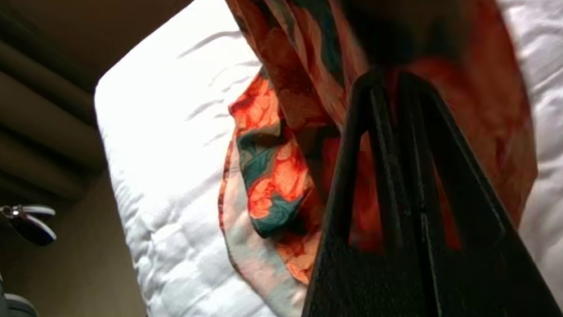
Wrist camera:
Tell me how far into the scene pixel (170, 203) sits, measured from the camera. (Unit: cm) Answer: Around 76.2 centimetres.
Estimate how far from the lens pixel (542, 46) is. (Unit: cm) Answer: Looks like 58.6 centimetres.
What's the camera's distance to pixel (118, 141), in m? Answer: 0.890 metres from the camera.
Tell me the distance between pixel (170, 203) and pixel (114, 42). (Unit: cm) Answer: Roughly 111.2 centimetres.
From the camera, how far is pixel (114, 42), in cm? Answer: Somewhere near 171.9 centimetres.
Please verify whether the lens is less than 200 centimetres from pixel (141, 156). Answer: Yes.
